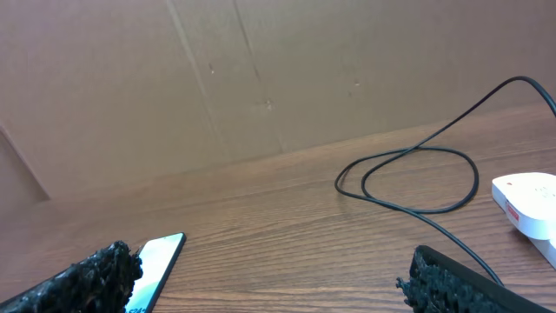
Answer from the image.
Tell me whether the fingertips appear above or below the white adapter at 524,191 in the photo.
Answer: below
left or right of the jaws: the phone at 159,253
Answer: left
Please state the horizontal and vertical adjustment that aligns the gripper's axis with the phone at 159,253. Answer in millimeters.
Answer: left by 185 mm, then down by 252 mm
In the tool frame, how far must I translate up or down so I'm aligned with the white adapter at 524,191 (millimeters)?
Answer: down by 80 mm
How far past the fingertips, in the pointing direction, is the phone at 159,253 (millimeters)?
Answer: 264 mm
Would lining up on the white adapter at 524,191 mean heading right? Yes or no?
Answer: yes
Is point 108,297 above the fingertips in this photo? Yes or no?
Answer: no
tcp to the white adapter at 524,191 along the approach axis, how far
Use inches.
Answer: 6.8 in
